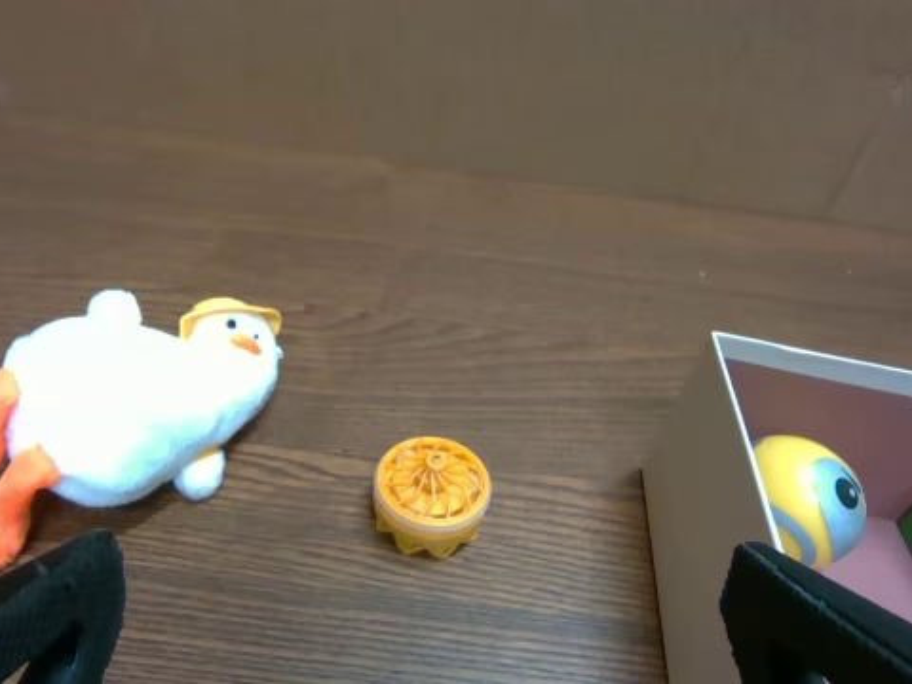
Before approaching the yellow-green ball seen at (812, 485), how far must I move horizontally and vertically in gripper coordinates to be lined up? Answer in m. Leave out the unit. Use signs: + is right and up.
[0.160, -0.092]
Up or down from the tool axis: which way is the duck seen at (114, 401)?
down
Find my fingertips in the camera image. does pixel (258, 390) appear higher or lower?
higher
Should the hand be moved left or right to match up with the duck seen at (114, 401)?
left
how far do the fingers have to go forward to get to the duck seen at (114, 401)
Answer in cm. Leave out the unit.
13.1
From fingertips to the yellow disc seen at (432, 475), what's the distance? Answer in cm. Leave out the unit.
18.2
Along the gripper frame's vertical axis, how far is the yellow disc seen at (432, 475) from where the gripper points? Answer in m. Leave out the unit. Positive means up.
-0.102
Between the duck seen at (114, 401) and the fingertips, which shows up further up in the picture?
the duck seen at (114, 401)
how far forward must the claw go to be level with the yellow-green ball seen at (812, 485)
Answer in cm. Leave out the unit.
13.2
